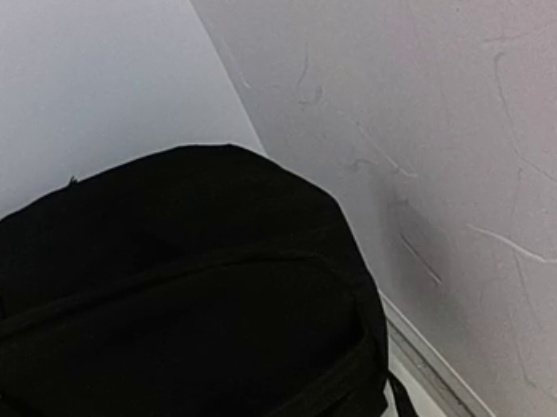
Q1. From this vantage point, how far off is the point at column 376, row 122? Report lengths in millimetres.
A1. Approx. 321 mm

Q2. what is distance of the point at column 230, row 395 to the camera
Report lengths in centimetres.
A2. Approx. 30.1 cm

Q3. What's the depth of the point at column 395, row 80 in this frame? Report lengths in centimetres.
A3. Approx. 26.7 cm

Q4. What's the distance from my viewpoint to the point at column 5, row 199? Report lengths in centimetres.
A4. Approx. 52.2 cm

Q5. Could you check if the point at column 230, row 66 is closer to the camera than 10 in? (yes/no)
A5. No

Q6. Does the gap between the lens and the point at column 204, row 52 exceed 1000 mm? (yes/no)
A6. No

